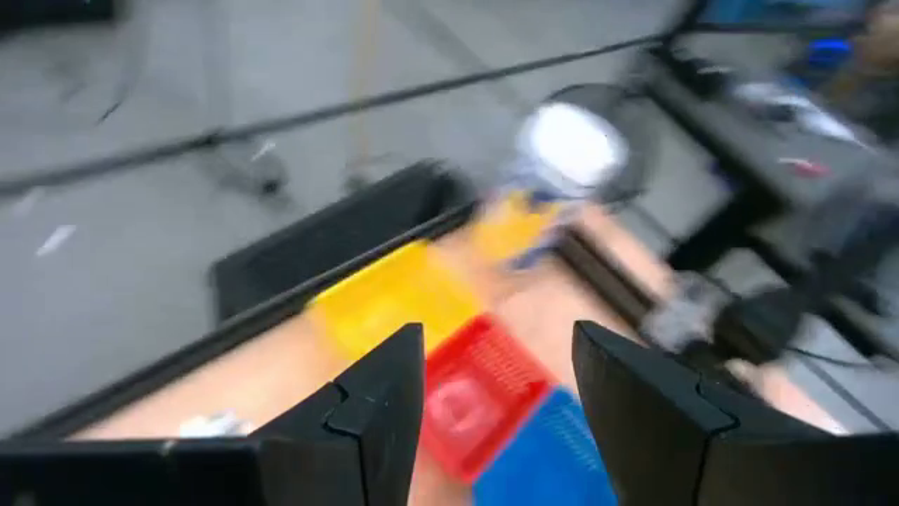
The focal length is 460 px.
What is the depth gap between the gripper fingertips and the red bin at column 471, row 387, along the approach direction only?
A: 697 mm
B: 1444 mm
C: 336 mm
D: 162 mm

C

In the end effector's frame, what is the left/right and up/down move toward the blue bin at column 555, row 450?
A: right: 100 mm, then down: 310 mm
B: left: 100 mm, then down: 310 mm
C: left: 100 mm, then up: 310 mm
D: right: 100 mm, then up: 310 mm

A

How much further along its pointing direction must the tool tip go to reach the level of the yellow bin at column 386, row 297?
A: 237 mm
B: 388 mm
C: 634 mm
D: 145 mm

B

Quick one: in the hand's frame, is the red bin at column 471, row 387 up or down from the tool line, and how far?
A: down: 257 mm
B: up: 257 mm

A

what sideways move puts the gripper in line with the yellow bin at column 386, row 297?
A: left: 89 mm
B: right: 89 mm

A

